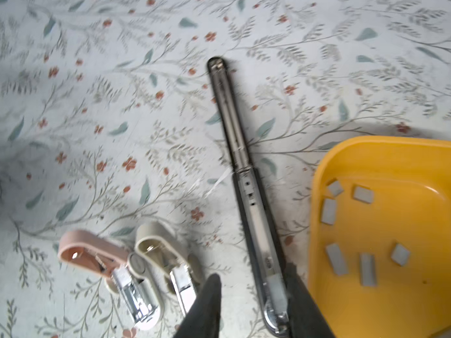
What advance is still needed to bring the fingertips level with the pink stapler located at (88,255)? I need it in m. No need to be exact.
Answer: 0.08 meters
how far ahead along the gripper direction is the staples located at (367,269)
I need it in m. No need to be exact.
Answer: 0.08 meters
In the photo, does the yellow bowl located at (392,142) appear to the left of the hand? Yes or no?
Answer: no
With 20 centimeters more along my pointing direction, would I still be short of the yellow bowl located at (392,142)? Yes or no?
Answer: no
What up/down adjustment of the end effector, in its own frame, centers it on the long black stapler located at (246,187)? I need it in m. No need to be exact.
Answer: down: 0.03 meters
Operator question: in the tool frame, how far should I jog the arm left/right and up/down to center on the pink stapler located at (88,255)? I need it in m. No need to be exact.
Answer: left: 0.15 meters; down: 0.07 meters
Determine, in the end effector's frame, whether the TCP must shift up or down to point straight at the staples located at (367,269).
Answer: down
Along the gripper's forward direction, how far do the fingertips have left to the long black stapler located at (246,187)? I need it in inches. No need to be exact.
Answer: 5 inches
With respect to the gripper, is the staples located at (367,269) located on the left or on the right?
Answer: right
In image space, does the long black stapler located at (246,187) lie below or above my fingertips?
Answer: above
